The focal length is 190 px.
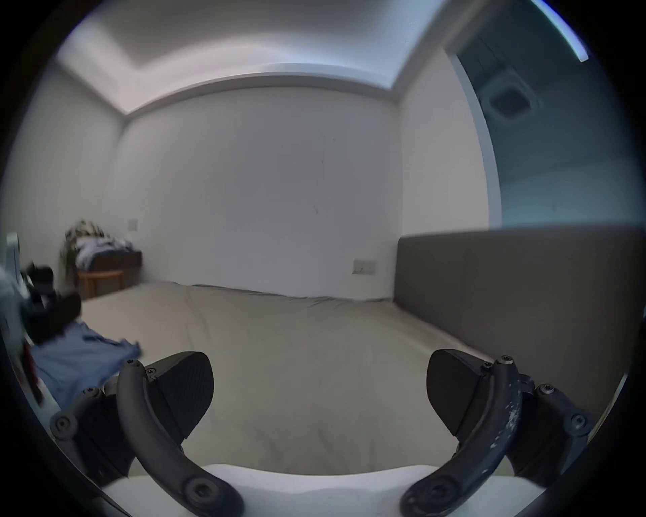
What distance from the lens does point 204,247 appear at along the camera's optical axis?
130.7 cm

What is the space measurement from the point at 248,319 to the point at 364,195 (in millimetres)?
1154

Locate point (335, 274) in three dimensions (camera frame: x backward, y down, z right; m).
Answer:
(-1.393, 0.114, 0.088)

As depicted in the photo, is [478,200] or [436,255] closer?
[478,200]

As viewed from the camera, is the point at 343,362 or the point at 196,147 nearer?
the point at 343,362

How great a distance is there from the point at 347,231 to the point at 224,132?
1.36 meters

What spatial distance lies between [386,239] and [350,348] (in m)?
0.95

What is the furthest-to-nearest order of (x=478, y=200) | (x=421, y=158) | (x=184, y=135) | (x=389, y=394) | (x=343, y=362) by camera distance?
1. (x=184, y=135)
2. (x=421, y=158)
3. (x=478, y=200)
4. (x=343, y=362)
5. (x=389, y=394)

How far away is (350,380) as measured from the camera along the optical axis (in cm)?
47.9

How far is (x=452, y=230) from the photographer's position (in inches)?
32.76

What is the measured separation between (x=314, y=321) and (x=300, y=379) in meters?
0.47

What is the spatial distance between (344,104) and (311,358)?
6.141 feet

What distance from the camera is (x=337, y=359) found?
0.59 m

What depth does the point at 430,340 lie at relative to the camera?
0.70 meters

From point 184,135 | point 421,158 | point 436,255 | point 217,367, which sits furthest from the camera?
point 184,135

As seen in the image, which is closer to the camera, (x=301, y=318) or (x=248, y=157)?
(x=301, y=318)

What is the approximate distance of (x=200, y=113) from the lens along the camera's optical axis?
4.006 ft

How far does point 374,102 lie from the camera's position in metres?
1.35

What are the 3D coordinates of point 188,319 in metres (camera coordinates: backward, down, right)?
(-0.742, 0.290, -0.650)

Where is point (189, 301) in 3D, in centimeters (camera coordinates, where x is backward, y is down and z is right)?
(-99.2, 26.2, -83.6)

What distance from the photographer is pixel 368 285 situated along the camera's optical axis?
141.4cm

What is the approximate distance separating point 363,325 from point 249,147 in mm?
1506

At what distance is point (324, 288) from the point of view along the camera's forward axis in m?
1.39
